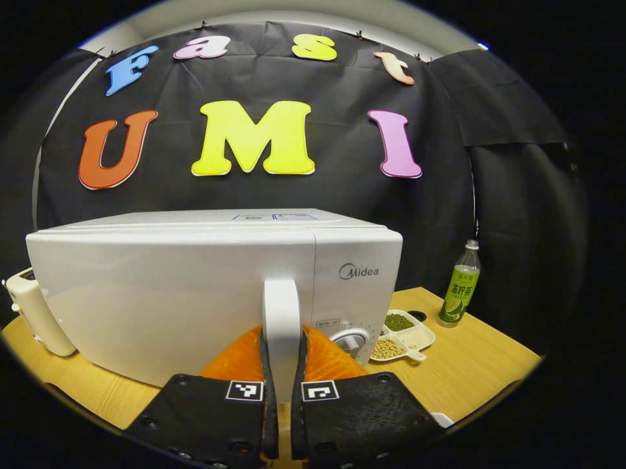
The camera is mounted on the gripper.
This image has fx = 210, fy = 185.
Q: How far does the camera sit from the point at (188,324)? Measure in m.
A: 0.118 meters
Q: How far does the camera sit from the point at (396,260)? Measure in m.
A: 0.150 meters
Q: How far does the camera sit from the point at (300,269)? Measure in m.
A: 0.131 meters
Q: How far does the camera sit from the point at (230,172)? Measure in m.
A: 0.491 meters
